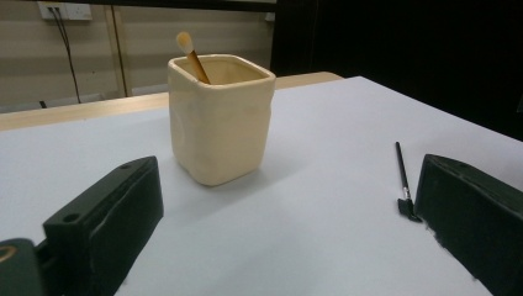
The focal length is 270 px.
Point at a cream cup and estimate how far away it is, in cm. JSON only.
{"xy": [220, 117], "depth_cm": 22.4}
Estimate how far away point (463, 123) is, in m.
0.499
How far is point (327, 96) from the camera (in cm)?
52.8
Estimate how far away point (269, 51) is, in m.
1.900
